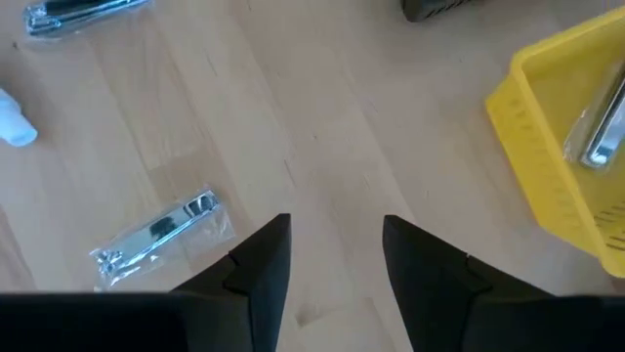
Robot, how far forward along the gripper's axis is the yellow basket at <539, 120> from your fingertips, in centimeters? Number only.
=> 4.8
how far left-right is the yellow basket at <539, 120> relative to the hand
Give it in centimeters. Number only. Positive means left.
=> -9.4
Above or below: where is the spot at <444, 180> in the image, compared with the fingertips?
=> above
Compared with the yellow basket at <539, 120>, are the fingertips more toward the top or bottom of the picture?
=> bottom
